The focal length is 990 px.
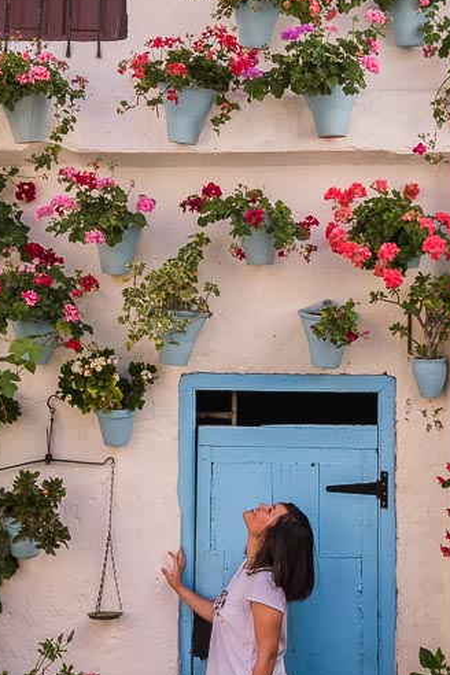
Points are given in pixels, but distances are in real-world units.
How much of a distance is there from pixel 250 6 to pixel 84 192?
1162 millimetres

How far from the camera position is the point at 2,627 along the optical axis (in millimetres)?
4748

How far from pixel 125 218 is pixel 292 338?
998 mm

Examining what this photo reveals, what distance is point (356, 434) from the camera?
4.79m

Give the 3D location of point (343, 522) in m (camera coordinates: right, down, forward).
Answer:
(0.56, 0.87, 4.76)

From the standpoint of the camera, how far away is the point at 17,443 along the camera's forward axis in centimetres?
482

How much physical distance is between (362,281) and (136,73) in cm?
146

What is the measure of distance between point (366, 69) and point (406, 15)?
35 centimetres

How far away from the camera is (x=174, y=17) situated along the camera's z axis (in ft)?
15.8

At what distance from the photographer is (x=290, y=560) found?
4185 millimetres

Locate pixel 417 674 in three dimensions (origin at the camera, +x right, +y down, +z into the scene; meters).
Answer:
(0.80, 1.39, 4.20)

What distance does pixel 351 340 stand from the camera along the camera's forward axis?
459cm

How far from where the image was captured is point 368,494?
15.7 feet

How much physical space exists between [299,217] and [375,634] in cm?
201

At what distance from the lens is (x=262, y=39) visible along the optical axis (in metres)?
4.64

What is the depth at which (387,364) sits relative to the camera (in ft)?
15.8

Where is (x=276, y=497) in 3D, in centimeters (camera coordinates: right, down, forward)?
(25, 76, 479)

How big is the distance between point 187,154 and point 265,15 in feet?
2.43
